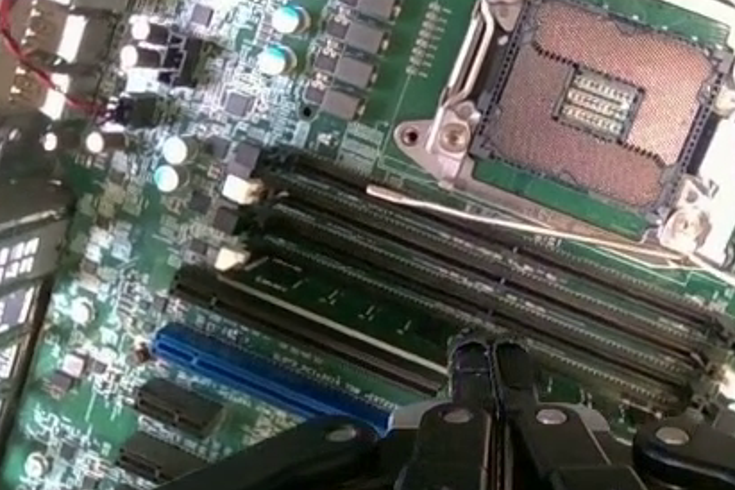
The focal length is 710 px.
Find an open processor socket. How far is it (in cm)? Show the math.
Position in the image: (599, 90)
Edge pixels: (493, 66), (697, 143)
Size in pixels = √((697 − 493)² + (143 − 66)²) = 218 px
True size ≈ 6.1 cm
Depth = focal length × true size / size in pixels = 710 × 6.1 / 218 = 19.9 cm
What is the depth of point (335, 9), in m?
0.208
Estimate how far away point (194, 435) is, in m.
0.219
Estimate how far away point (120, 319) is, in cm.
22.9
